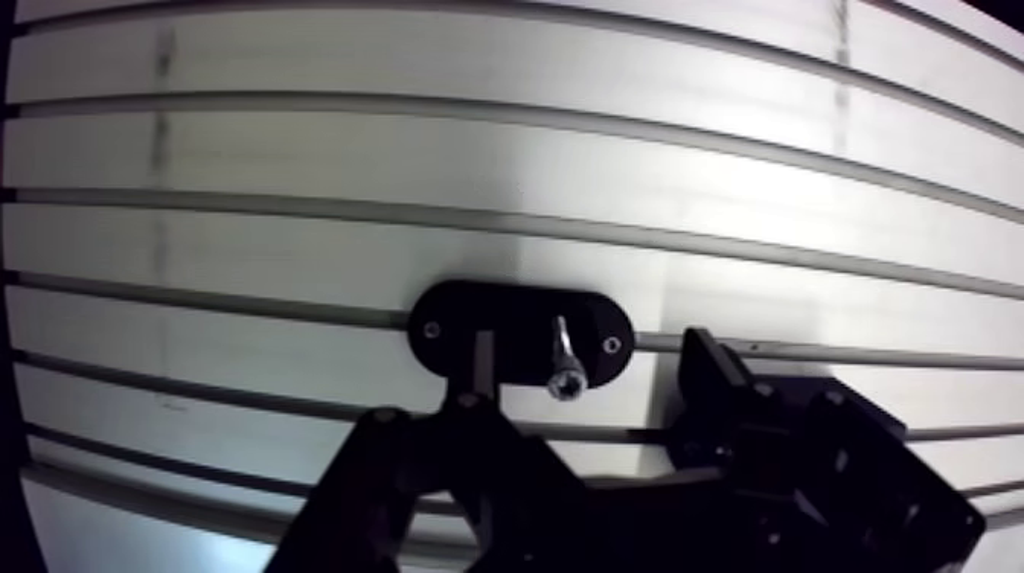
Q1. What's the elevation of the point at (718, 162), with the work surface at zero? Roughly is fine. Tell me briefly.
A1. Its height is 0 centimeters.

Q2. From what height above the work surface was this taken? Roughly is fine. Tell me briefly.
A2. It's 26 centimeters up.

